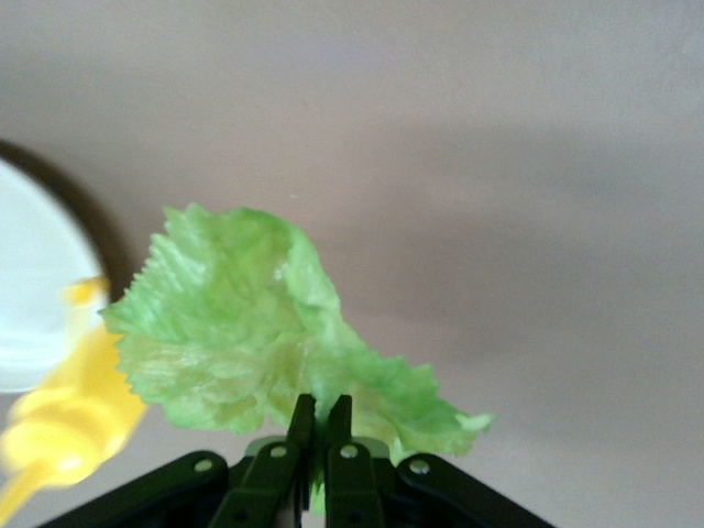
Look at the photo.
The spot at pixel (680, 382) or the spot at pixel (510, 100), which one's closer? The nearer one is the spot at pixel (510, 100).
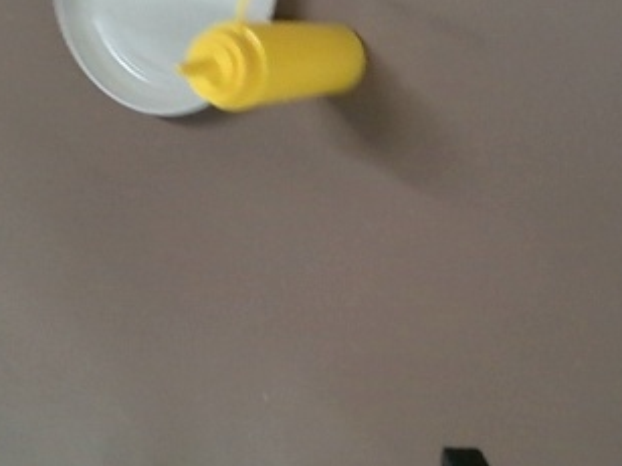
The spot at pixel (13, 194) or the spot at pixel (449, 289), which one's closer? The nearer one is the spot at pixel (449, 289).
